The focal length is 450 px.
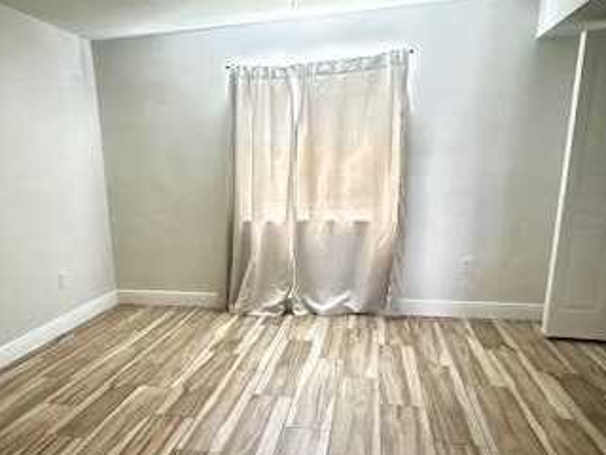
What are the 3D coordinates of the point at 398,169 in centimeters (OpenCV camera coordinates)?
(66, -37, 356)

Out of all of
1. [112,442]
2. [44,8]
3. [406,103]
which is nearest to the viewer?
[112,442]

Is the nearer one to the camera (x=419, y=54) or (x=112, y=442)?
(x=112, y=442)

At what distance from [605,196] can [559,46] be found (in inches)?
42.1

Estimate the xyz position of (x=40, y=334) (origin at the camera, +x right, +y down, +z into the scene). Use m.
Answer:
(-1.95, 0.80, 2.97)

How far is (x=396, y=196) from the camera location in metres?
3.58

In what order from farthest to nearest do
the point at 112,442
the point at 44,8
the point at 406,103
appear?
the point at 406,103, the point at 44,8, the point at 112,442

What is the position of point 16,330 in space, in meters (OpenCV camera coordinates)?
(-1.99, 0.72, 2.75)

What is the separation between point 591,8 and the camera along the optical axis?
2908mm

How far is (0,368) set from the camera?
2.56 meters

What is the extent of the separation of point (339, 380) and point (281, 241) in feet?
4.77

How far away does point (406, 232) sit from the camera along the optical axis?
3702 mm

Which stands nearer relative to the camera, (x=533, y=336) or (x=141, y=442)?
(x=141, y=442)

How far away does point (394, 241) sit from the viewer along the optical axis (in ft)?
11.8

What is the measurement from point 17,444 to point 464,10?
12.7 ft

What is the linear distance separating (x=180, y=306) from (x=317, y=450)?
2.37 meters

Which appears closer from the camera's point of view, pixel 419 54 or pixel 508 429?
pixel 508 429

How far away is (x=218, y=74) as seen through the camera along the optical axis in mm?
3744

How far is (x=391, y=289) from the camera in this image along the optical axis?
3.67 metres

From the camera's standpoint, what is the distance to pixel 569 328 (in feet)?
10.9

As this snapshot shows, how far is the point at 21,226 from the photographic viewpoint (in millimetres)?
2861

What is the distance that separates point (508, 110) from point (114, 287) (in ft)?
11.5

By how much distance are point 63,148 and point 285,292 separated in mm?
2101
